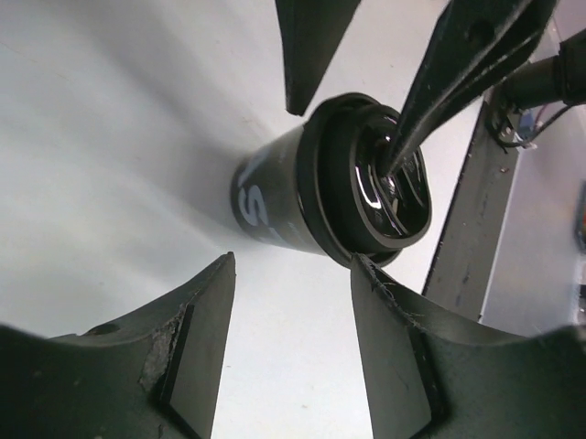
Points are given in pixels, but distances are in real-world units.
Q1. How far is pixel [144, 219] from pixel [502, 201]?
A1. 480 mm

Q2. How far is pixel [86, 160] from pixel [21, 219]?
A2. 43 mm

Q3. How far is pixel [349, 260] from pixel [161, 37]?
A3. 179 mm

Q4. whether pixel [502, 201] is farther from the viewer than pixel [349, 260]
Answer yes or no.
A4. Yes

